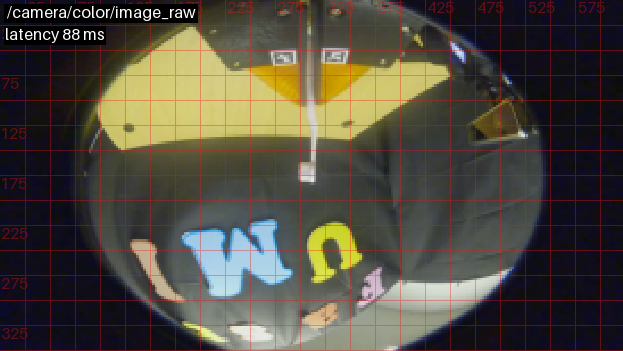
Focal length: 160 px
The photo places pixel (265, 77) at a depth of 80 mm.
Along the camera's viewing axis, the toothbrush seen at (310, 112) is 131 mm out.
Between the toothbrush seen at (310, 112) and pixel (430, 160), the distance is 888 mm.
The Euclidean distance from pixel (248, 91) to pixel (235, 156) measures 304 mm.
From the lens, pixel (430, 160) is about 695 mm away.
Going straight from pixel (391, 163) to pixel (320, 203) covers 601 mm.
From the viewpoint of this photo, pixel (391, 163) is 964 mm away.
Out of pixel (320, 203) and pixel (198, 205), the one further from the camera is pixel (320, 203).
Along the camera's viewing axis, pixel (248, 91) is 337 mm out.
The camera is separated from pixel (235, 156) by 552 mm.
